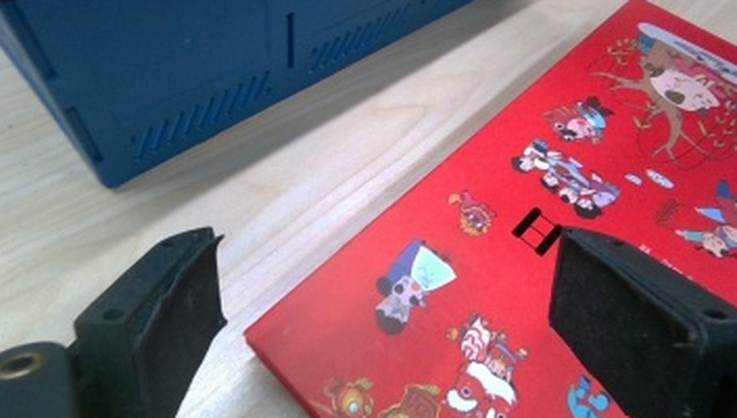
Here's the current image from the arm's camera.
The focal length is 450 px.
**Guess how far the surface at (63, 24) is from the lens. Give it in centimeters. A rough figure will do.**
Approximately 11 centimeters.

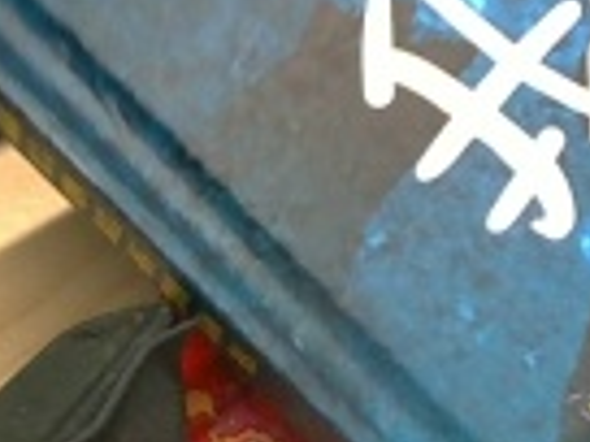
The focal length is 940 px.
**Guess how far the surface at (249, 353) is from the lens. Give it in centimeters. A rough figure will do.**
Approximately 8 centimeters.

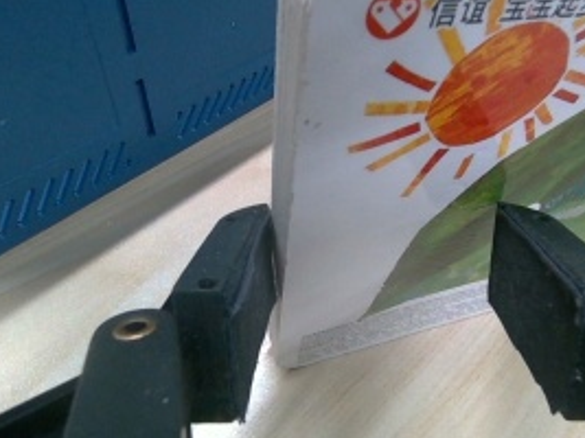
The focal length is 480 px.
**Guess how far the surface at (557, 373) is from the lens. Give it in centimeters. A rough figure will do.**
Approximately 7 centimeters.

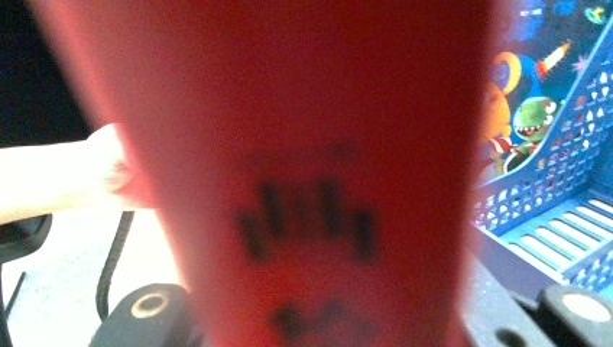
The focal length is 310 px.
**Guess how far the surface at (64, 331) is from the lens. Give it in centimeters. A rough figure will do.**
Approximately 100 centimeters.

